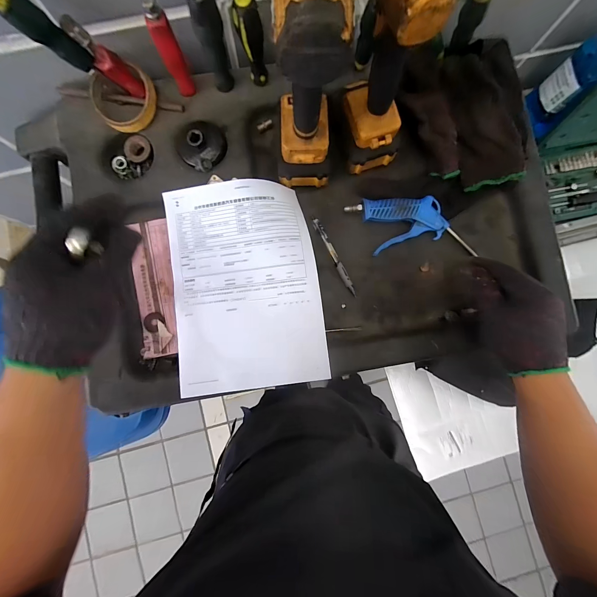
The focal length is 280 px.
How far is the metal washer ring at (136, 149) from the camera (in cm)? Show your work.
Opposite edges: (137, 134), (137, 164)
Physical size across the view ≈ 4.5 cm
Size in the image = 164 - 134 = 30 px
Depth = focal length × physical size / size in the image = 280 × 4.5 / 30 = 42.0 cm
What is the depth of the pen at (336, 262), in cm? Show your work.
Opposite edges: (313, 218), (355, 296)
Physical size across the view ≈ 13.7 cm
Size in the image = √((355 - 313)² + (296 - 218)²) = 89 px
Depth = focal length × physical size / size in the image = 280 × 13.7 / 89 = 43.1 cm
